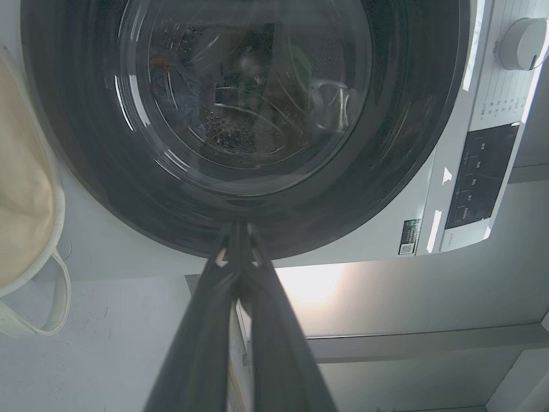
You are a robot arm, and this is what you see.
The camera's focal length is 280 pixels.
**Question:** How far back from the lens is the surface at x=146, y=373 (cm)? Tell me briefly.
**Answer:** Approximately 99.7 cm.

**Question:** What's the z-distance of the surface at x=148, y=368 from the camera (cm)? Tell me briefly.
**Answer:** Estimated at 101.0 cm.

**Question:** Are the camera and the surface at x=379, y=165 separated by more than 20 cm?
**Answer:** Yes

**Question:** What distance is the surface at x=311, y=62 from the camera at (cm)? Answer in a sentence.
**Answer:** It's 35.9 cm away.

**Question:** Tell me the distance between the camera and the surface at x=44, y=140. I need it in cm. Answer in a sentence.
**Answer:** I'd say 35.4 cm.

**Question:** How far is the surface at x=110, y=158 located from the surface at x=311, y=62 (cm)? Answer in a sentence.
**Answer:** That's roughly 29.5 cm.

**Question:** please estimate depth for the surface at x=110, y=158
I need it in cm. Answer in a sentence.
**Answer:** I'd say 35.9 cm.

